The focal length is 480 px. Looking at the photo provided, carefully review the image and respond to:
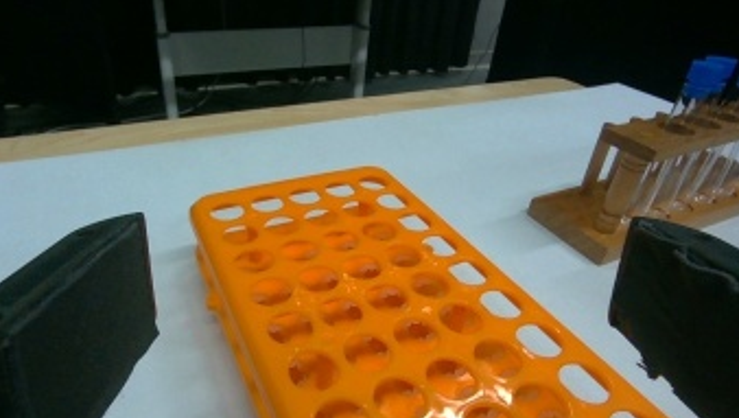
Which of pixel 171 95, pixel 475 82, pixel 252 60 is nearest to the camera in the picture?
pixel 171 95

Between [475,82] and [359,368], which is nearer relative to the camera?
[359,368]

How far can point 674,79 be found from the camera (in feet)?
3.734

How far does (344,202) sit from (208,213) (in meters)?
0.074

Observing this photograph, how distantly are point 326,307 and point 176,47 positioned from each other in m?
1.676

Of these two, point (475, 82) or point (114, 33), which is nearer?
point (114, 33)

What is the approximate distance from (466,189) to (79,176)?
30.5cm

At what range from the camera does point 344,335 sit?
0.607 feet

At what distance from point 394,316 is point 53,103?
187.4 cm

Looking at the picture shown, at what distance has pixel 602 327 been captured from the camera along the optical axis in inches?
10.93

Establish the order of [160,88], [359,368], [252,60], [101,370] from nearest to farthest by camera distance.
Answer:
[101,370]
[359,368]
[252,60]
[160,88]

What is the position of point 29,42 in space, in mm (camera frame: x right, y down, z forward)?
(-1143, -559, 1515)

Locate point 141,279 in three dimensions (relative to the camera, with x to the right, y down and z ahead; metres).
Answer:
(-0.039, 0.012, 0.078)

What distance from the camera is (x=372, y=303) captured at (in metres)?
0.210

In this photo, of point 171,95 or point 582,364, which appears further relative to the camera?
point 171,95

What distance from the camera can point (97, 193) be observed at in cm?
33.3

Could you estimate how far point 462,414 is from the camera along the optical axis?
16.2 centimetres

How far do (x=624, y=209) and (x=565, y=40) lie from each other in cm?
123.6

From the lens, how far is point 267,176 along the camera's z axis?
1.242 ft

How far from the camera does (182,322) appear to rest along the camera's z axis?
0.242 metres

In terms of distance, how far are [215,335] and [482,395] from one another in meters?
0.137

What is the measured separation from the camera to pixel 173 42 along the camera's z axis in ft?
5.264

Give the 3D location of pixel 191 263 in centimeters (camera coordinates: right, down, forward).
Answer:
(-10.9, 3.3, 28.1)
